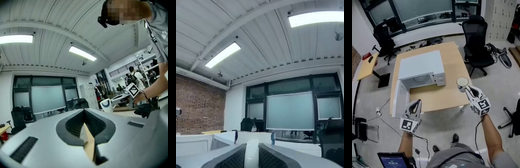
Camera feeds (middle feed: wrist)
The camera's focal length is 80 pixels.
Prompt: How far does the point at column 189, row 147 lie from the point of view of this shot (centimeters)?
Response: 29 centimeters.

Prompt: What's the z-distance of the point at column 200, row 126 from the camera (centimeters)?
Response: The depth is 217 centimeters.

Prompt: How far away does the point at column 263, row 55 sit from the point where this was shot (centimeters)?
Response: Maybe 235 centimeters.

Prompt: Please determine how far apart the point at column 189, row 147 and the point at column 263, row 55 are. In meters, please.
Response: Just about 2.49 meters.

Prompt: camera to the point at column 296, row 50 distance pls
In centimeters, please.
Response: Around 213 centimeters.

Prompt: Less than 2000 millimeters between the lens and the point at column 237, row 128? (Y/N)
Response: N

